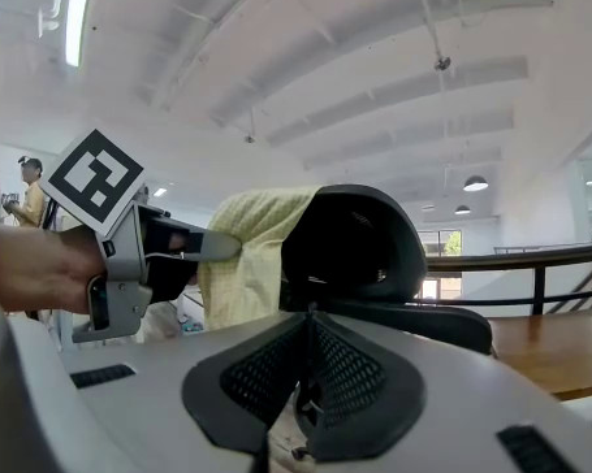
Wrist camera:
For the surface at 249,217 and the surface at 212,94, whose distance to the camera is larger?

the surface at 212,94

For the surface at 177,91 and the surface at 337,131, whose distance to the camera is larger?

the surface at 337,131

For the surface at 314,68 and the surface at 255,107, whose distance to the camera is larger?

the surface at 255,107

